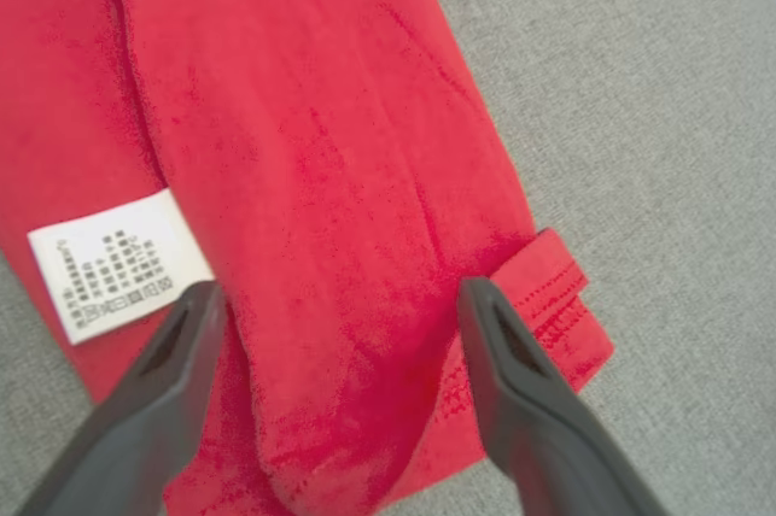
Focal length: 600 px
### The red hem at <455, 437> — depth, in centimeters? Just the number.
14

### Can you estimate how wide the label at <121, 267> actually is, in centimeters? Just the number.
3

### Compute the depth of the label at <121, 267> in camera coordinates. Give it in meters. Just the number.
0.13

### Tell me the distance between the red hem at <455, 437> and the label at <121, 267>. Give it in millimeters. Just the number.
84

